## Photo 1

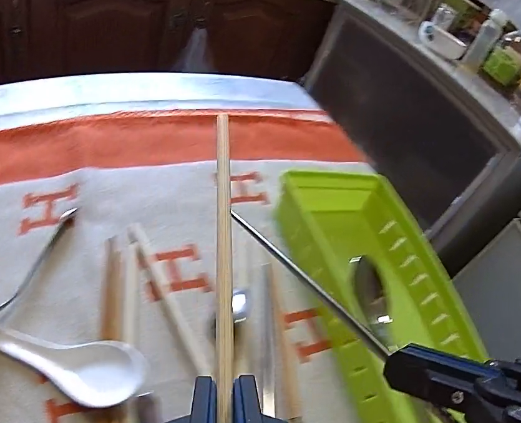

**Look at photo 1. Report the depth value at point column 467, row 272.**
0.694 m

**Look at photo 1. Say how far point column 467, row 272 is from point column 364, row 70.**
0.518 m

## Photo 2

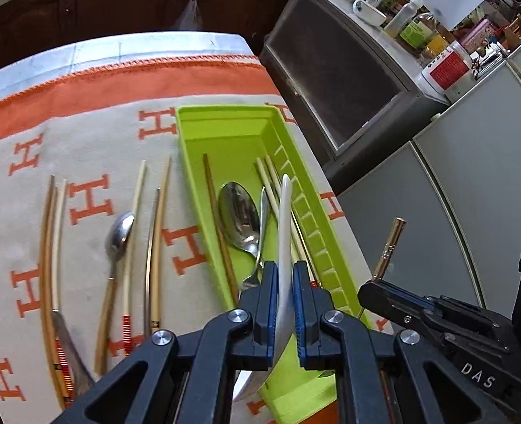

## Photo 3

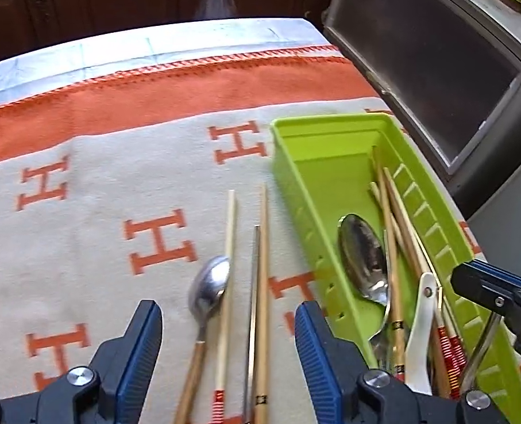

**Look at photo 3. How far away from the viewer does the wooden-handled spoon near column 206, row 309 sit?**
0.221 m

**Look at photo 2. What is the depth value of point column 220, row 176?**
0.255 m

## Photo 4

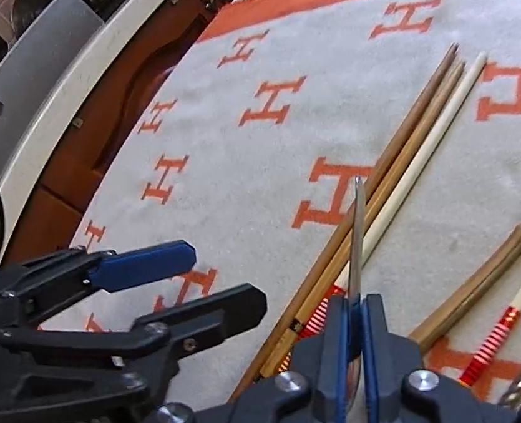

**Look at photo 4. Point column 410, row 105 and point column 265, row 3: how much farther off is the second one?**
0.206 m

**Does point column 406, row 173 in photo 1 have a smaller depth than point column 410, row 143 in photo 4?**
nope

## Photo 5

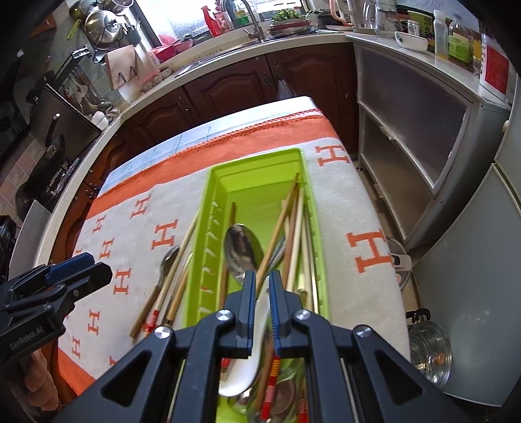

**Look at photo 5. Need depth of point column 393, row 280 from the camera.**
0.156 m

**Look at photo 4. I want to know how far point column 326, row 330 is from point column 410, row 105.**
0.142 m

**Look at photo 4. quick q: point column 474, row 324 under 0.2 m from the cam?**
yep

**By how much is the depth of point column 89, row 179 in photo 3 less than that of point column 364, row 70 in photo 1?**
0.613 m

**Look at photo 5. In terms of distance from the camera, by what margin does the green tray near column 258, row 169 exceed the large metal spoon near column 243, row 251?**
0.051 m

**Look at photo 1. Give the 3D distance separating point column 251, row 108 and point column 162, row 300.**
0.309 m

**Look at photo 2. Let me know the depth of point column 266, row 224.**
0.246 m

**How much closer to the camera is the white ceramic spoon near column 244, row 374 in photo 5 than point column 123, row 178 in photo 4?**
0.234 m

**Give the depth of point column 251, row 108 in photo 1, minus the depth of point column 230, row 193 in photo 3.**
0.213 m

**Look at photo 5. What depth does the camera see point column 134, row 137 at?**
0.782 m

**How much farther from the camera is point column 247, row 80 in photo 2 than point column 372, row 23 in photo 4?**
0.088 m

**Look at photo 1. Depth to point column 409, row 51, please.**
0.735 m

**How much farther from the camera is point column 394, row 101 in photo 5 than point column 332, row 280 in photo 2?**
0.216 m

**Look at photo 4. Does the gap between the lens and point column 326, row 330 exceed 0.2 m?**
nope

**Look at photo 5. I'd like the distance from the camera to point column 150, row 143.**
0.844 m

